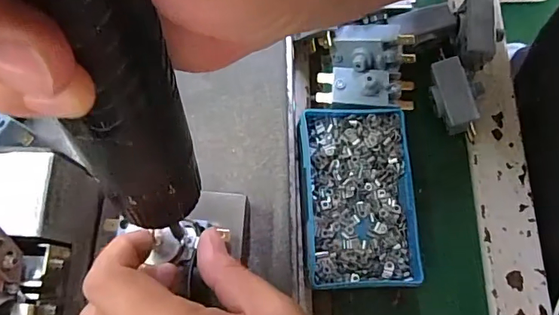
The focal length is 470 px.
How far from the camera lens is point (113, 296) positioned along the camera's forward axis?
6.89 inches

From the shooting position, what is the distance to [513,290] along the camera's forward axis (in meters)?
0.301

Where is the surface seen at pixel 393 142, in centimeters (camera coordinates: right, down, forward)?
(7.6, -1.0, 31.2)

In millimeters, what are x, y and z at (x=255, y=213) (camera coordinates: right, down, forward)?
(-15, 34, 287)

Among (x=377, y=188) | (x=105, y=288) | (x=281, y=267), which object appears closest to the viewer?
(x=105, y=288)

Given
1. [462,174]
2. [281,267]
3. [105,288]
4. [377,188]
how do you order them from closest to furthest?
[105,288] < [281,267] < [377,188] < [462,174]

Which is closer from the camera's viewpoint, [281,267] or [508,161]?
[281,267]

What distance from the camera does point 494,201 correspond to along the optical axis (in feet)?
1.044

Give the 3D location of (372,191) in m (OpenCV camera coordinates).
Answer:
(0.062, 0.023, 0.314)

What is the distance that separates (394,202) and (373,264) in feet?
0.140

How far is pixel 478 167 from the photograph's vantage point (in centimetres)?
32.5

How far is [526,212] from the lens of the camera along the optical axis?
31.6 centimetres

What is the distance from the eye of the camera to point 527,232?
312 mm

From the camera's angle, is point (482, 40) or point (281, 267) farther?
point (482, 40)

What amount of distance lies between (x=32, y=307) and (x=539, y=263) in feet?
0.970

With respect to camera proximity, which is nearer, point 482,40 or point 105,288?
point 105,288

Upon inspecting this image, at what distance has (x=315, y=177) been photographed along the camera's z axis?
0.311m

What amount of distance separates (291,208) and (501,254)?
0.143 meters

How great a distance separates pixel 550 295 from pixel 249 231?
20.0 cm

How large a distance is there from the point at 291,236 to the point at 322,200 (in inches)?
1.40

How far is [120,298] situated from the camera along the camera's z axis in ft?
0.572

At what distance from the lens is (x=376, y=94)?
0.319 metres
